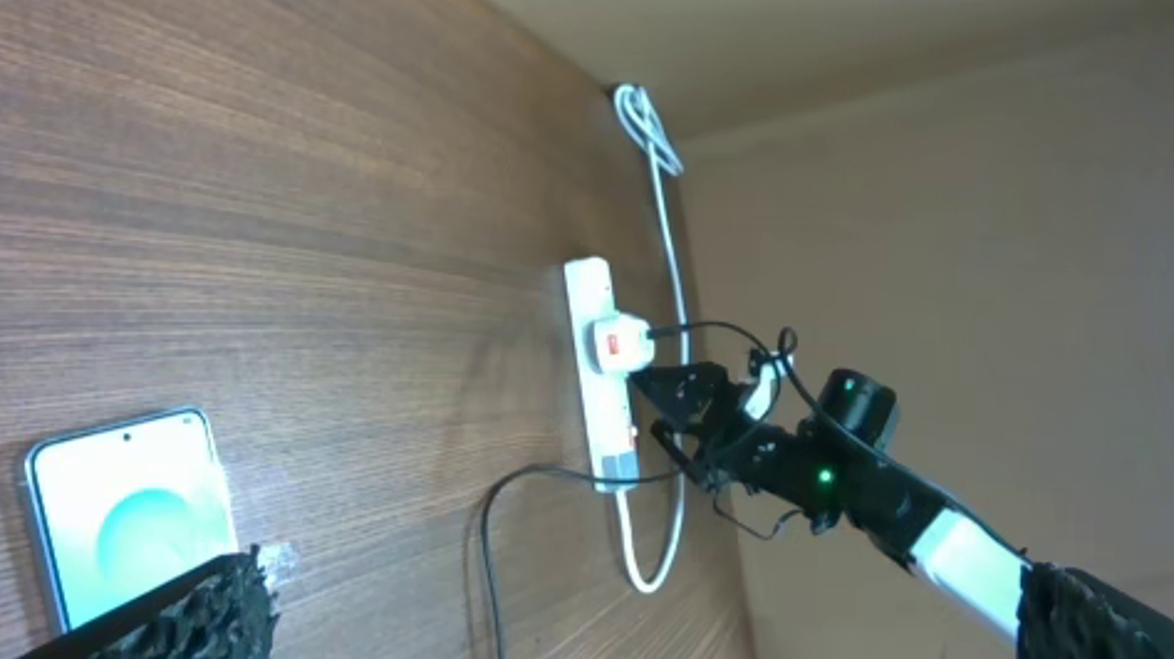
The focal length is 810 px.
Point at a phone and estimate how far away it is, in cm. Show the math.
Location: (127, 486)
Endpoints: (41, 538), (227, 496)
Span in pixels = sqrt((227 - 41)^2 + (538 - 496)^2) = 191 px
Real span: about 7.1 cm
Distance = focal length * real span / span in pixels = 810 * 7.1 / 191 = 30.1 cm
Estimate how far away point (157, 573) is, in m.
0.300
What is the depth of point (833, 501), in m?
0.664
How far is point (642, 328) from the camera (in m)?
0.695
